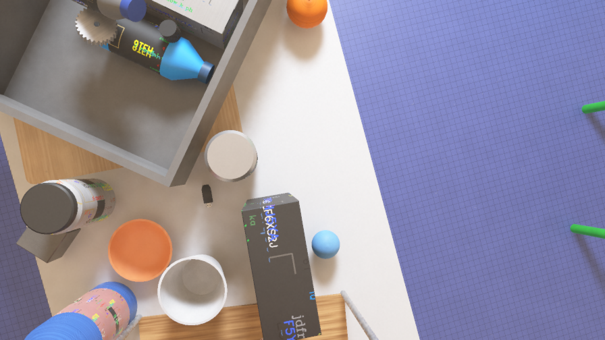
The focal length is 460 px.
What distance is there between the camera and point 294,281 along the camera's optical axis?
1.674 ft

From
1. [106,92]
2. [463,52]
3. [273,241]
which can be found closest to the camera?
[273,241]

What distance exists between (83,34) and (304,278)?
41.9 centimetres

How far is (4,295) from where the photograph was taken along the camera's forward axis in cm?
131.0

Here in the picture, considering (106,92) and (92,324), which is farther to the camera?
(106,92)

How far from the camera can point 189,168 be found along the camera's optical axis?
665 millimetres

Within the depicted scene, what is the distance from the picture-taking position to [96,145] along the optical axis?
1.876 ft

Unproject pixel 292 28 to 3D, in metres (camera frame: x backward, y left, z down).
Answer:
(-0.711, 0.016, -0.218)

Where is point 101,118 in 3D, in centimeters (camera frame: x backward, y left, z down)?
(-68.3, 29.7, -7.6)

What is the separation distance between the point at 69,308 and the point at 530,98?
1395mm

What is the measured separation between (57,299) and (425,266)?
1049mm

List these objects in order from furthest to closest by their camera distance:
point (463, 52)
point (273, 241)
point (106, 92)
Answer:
1. point (463, 52)
2. point (106, 92)
3. point (273, 241)

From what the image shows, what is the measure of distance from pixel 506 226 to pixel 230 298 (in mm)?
1049

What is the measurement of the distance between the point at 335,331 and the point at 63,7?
63.2 cm

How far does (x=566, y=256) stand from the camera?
4.781 ft

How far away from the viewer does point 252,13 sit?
591mm

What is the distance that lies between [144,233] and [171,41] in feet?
0.925

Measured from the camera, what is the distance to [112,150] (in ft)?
1.983

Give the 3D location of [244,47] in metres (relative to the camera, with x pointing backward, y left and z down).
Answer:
(-0.659, 0.082, -0.175)

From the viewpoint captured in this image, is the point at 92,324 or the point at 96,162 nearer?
the point at 92,324

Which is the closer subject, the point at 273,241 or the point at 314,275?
the point at 273,241

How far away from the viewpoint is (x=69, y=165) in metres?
0.681

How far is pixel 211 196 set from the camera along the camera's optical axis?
693 mm
